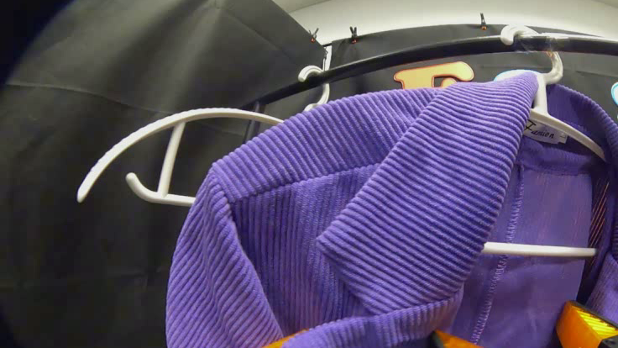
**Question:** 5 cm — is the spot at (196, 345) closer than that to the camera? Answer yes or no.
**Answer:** no

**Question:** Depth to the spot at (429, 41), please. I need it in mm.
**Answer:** roughly 804 mm

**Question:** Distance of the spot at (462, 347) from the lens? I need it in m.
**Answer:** roughly 0.077 m

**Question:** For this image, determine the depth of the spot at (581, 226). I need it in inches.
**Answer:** roughly 4.5 in

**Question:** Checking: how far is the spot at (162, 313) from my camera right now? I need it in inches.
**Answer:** roughly 18.1 in

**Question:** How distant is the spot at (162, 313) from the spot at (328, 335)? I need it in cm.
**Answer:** roughly 57.3 cm

